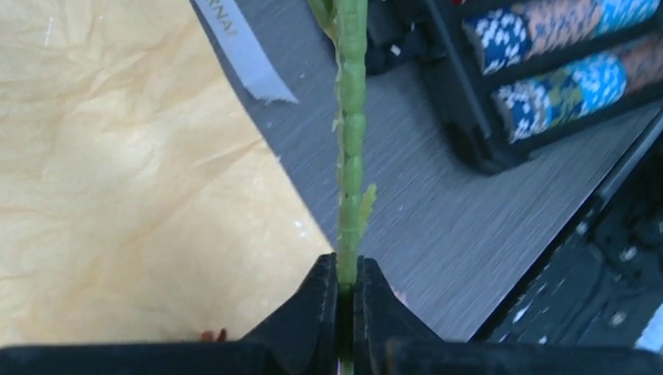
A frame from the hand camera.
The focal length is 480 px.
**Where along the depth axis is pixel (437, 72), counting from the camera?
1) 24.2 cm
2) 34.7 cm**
2) 34.7 cm

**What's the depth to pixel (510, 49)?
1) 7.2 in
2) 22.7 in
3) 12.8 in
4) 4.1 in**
3) 12.8 in

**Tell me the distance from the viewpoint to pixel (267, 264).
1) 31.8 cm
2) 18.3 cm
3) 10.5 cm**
1) 31.8 cm

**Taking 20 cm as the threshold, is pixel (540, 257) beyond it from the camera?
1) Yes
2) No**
1) Yes

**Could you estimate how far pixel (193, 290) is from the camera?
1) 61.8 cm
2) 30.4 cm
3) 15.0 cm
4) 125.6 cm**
2) 30.4 cm

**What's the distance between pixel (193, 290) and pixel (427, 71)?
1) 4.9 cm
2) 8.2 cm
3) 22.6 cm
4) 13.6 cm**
3) 22.6 cm

